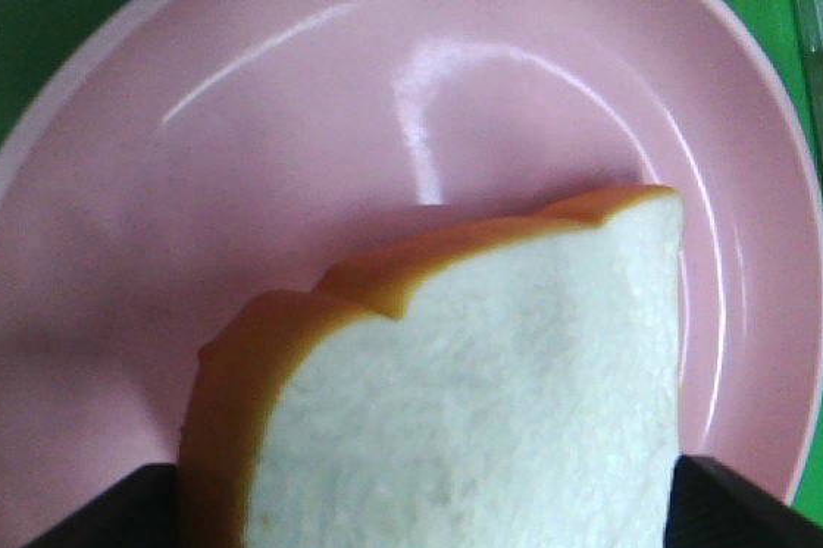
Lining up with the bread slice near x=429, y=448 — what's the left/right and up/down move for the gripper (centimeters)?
0.1 cm to the right, 0.9 cm up
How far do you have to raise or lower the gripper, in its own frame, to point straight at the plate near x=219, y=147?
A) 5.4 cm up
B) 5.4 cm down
A) 5.4 cm up
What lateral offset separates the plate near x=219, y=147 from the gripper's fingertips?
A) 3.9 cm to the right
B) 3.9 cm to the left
B) 3.9 cm to the left
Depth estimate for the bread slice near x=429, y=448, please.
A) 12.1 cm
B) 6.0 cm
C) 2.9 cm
A) 12.1 cm
